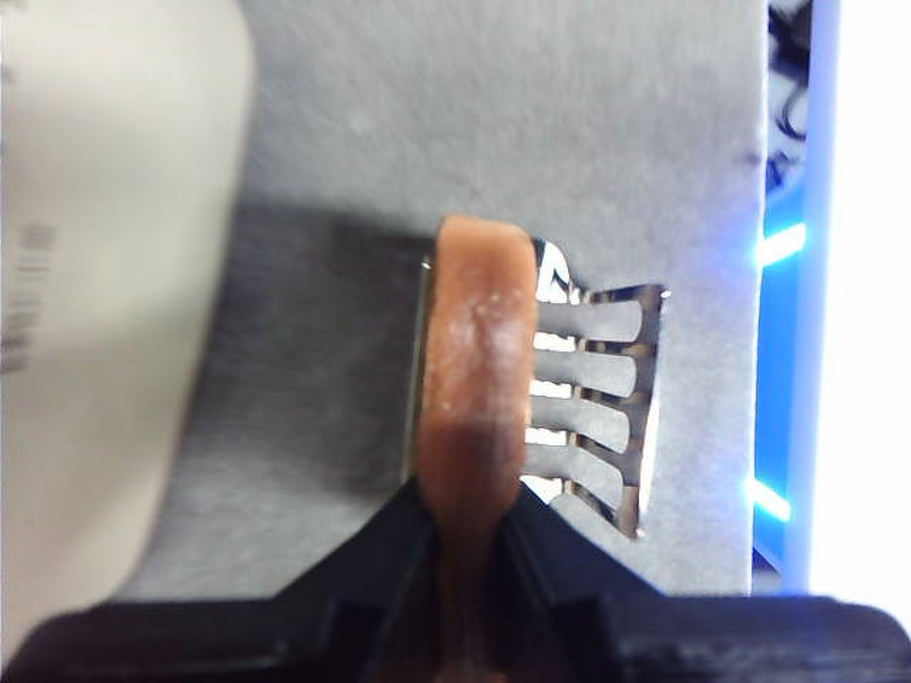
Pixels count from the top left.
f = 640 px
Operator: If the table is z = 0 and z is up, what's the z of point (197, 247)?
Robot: Around 44 millimeters.
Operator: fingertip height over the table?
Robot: Around 140 millimeters.
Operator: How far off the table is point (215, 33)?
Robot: Around 55 millimeters.
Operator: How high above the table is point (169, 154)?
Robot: Around 74 millimeters.
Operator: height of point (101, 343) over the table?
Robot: Around 89 millimeters.
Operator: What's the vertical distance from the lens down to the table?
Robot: Around 262 millimeters.
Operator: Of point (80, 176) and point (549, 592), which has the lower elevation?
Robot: Point (80, 176).
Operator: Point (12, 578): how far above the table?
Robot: Around 101 millimeters.
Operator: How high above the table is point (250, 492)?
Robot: Around 0 millimeters.
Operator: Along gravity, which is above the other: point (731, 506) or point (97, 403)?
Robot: Point (97, 403).
